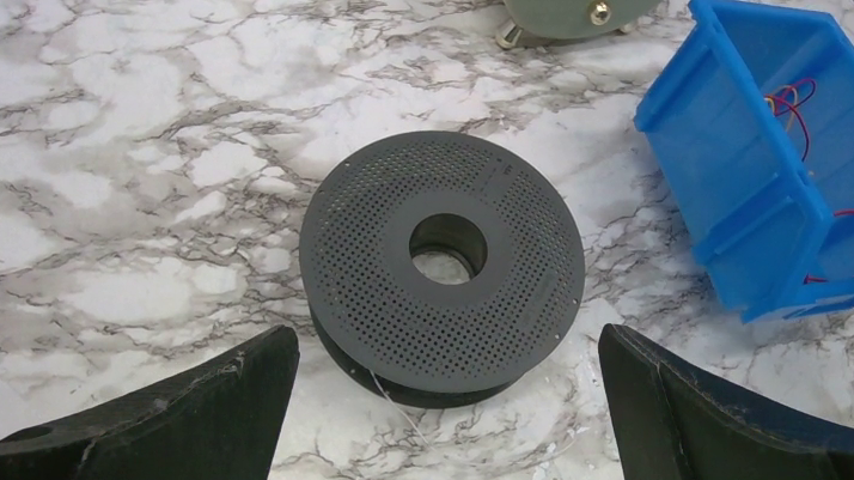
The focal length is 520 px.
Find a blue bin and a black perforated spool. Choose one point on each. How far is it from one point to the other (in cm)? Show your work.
Blue bin: pixel (757, 199), depth ≈ 34.7 cm
Black perforated spool: pixel (431, 190), depth ≈ 37.5 cm
Difference across the image ≈ 22.3 cm
Depth difference = 37.5 − 34.7 = 2.8 cm
Total distance = √(difference across the image² + depth difference²) = √(22.3² + 2.8²) = 22.5 cm
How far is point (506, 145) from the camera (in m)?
0.490
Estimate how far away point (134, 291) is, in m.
0.367
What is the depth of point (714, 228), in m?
0.382
